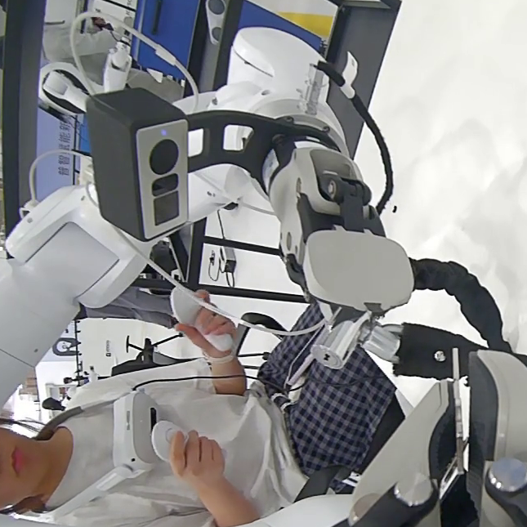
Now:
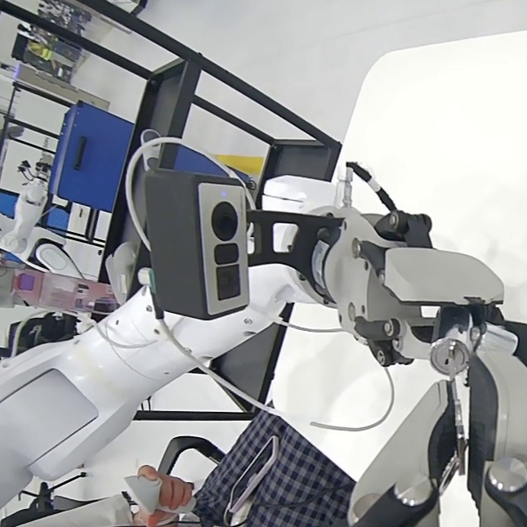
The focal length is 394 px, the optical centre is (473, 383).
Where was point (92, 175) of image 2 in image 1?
[169, 40]
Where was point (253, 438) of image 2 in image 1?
[309, 322]
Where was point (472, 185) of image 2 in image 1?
[519, 76]
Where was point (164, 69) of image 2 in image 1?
out of view
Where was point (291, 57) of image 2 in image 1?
out of view
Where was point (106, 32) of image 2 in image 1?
out of view
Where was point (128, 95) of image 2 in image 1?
out of view
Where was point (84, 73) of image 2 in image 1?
out of view
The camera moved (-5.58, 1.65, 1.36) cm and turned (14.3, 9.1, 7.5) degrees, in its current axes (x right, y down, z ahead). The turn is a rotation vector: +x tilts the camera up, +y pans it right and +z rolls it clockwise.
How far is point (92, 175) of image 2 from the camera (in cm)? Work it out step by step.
In image 1: (169, 40)
Lens distortion: too large to triangulate
Depth by eye ≈ 140.5 cm
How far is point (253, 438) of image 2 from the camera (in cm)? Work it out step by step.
In image 1: (309, 322)
Lens distortion: small
Corrected for the turn = (309, 322) rotated by (-14.3, -9.1, -7.5) degrees = (229, 448)
Shift in x = 229 - 253 = -24 px
Pixels from centre = 229 - 473 = -244 px
Depth = (focal length × move right - pixels from centre × move ahead) / shift = (394 × (-5.58) - (-244) × 1.36) / (-24) = (-2198.52 - (-331.84)) / (-24) = -1866.68 / (-24) = 77.8 cm
